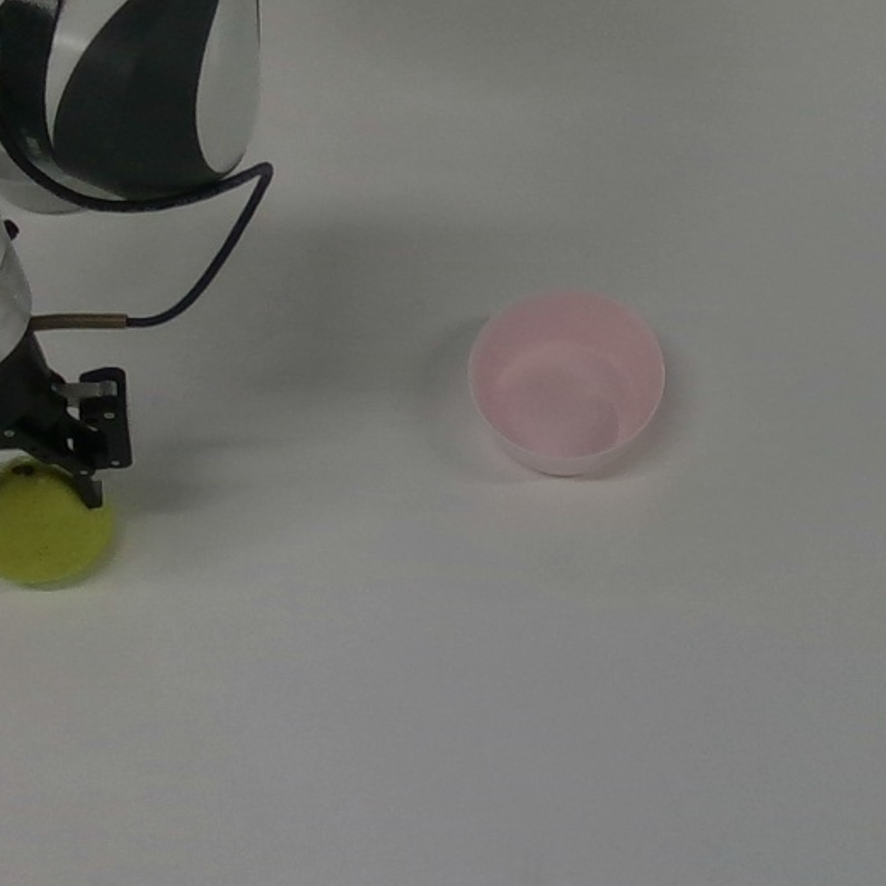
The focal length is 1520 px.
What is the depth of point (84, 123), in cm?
61.5
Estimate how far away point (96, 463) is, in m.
0.83
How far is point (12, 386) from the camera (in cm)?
72.2
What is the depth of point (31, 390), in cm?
73.7
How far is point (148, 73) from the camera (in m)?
0.60
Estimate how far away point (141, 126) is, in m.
0.61
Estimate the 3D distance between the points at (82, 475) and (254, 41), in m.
0.29
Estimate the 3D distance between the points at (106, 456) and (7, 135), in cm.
21.8
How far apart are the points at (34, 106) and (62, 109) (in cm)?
1.3
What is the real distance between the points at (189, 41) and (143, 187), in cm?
6.5
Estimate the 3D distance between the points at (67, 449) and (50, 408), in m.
0.04
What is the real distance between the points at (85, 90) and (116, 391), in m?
0.21
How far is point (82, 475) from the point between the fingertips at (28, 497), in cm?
5.7
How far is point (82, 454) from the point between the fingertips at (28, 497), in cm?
6.3
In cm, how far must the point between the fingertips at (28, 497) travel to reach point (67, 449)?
7.3
